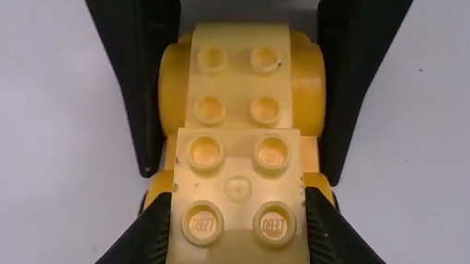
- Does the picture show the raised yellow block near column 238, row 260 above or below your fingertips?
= below
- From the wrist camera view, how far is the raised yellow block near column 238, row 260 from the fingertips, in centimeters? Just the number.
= 1.6
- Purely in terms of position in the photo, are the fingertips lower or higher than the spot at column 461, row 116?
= lower
